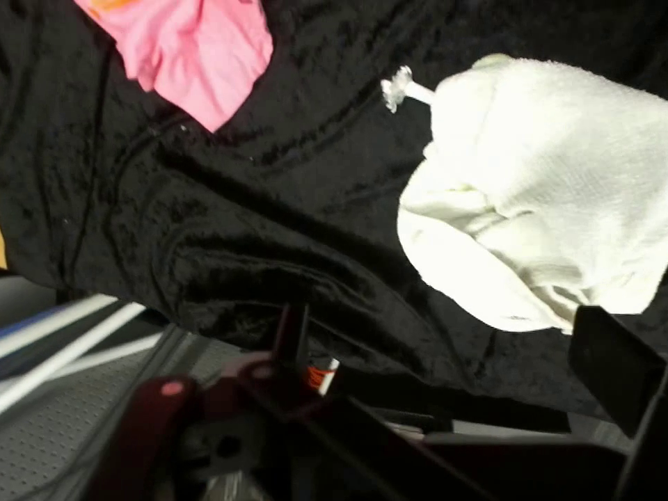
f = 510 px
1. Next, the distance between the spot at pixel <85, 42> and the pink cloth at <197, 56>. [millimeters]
135 mm
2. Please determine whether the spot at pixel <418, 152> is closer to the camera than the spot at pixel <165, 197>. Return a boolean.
true
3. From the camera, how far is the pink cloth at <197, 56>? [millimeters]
457 mm
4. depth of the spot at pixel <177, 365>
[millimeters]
1409 mm
